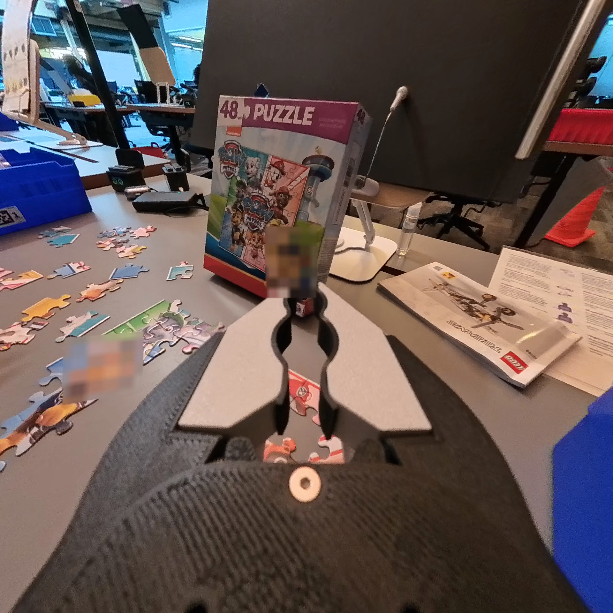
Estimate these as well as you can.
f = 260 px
Question: Distance between the booklet seen at (477, 321) and pixel (331, 456) please
Measure in centimetres.
Answer: about 23.6 centimeters

Question: Estimate depth: pixel (445, 295). Measure in centimetres.
Answer: about 35.1 centimeters

Question: what depth is pixel (420, 4) at
Measure in centimetres.
Answer: about 23.7 centimeters

Question: depth of the booklet seen at (477, 321)
Measure in centimetres.
Answer: about 30.7 centimeters

Question: Can you tell if pixel (331, 456) is more than 10 centimeters away from the camera?
Answer: yes

